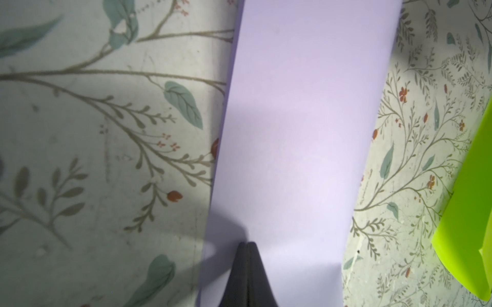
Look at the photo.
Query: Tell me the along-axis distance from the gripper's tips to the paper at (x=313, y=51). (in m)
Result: About 0.041 m.
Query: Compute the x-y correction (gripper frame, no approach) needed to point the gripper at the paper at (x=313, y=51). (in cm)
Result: 3.6 cm right, 9.2 cm up.
